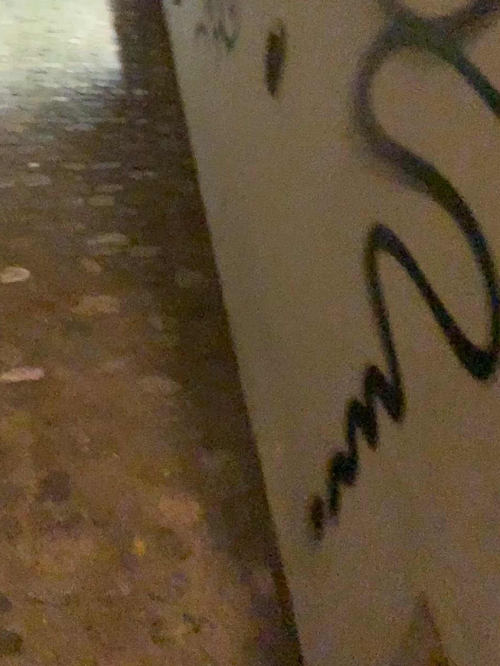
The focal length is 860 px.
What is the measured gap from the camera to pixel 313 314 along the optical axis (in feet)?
4.60

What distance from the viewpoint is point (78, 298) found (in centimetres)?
208

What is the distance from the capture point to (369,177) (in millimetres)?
1059

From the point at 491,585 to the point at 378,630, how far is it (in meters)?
0.29

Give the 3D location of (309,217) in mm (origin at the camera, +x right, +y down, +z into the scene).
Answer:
(98, -192, 1429)

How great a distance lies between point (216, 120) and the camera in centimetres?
254

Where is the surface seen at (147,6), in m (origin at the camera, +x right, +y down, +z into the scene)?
(-0.51, -1.64, 4.20)

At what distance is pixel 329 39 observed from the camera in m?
1.29

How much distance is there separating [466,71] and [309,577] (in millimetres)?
863

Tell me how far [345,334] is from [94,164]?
1731 millimetres

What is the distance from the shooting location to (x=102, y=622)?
1367mm

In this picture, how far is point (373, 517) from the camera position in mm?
1043

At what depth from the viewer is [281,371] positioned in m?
1.64

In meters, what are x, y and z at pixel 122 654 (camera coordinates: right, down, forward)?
(-0.19, 0.48, 1.33)

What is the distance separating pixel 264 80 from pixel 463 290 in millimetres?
1139

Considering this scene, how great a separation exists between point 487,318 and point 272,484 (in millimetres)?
958

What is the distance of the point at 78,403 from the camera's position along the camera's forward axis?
177 cm
